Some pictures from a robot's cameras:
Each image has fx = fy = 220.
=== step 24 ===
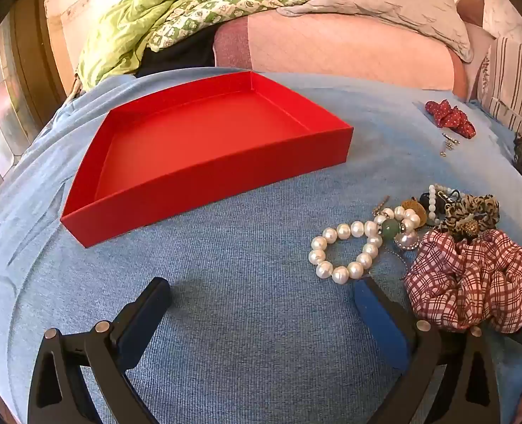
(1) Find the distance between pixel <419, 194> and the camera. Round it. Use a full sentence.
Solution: The estimated depth of pixel <419, 194> from the camera is 15 centimeters.
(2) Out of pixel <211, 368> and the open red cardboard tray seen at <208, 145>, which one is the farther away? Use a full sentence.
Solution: Looking at pixel <211, 368> and the open red cardboard tray seen at <208, 145>, the one further back is the open red cardboard tray seen at <208, 145>.
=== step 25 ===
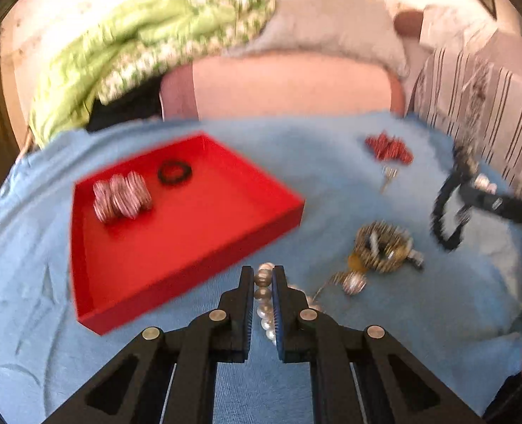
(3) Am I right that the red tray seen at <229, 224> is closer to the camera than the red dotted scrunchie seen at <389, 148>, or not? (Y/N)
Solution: Y
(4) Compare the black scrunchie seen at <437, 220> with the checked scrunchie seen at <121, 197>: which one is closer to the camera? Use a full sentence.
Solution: Between the black scrunchie seen at <437, 220> and the checked scrunchie seen at <121, 197>, the one closer to the camera is the black scrunchie.
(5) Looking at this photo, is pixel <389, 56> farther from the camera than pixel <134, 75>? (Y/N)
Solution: Y
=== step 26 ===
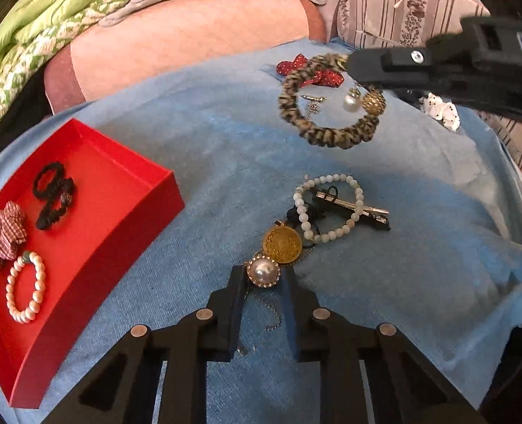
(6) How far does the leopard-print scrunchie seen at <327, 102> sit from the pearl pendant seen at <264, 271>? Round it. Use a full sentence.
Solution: The pearl pendant seen at <264, 271> and the leopard-print scrunchie seen at <327, 102> are 24 centimeters apart.
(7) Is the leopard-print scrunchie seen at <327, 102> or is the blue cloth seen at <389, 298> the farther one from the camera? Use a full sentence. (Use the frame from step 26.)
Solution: From the camera's viewpoint, the farther of the leopard-print scrunchie seen at <327, 102> and the blue cloth seen at <389, 298> is the leopard-print scrunchie.
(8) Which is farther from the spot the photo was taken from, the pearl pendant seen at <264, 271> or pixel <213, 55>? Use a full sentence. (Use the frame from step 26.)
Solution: Checking the pearl pendant seen at <264, 271> against pixel <213, 55>, the farther from the camera turns out to be pixel <213, 55>.
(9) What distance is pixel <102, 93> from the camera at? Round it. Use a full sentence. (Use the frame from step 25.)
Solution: The z-distance from the camera to pixel <102, 93> is 42 centimeters.
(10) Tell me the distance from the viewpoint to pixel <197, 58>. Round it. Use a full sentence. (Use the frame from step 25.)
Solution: Looking through the camera, pixel <197, 58> is about 46 centimeters away.
